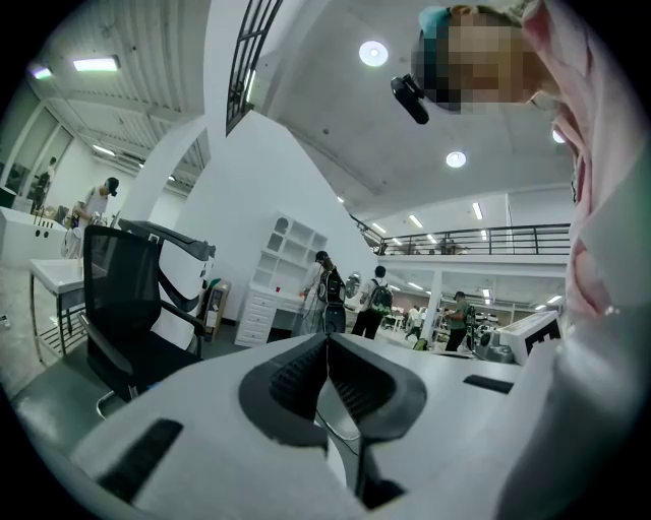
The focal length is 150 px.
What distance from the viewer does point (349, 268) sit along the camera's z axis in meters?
3.125

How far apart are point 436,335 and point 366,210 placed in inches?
243.38

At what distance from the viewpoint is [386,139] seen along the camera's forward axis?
3.999 metres

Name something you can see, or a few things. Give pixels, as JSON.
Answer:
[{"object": "black office chair", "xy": [123, 326]}]

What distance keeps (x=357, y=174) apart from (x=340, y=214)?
414.2cm

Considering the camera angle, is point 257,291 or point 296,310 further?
point 296,310

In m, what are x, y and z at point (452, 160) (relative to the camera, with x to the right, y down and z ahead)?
(3.194, -2.452, 2.804)

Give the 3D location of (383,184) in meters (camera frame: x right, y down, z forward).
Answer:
(2.519, -3.170, 5.968)

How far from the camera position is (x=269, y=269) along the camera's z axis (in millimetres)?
2144

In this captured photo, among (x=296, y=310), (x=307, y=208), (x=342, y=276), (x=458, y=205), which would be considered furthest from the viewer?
(x=458, y=205)

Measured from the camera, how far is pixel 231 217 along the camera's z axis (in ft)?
6.535

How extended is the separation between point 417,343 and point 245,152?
5595 millimetres

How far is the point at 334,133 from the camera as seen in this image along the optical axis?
4.389 meters

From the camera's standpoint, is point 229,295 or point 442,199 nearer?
point 229,295

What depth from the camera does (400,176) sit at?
5186 mm

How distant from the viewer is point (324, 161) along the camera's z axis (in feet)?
18.884

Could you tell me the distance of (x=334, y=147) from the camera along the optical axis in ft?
16.388

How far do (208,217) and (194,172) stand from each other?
204.7 centimetres
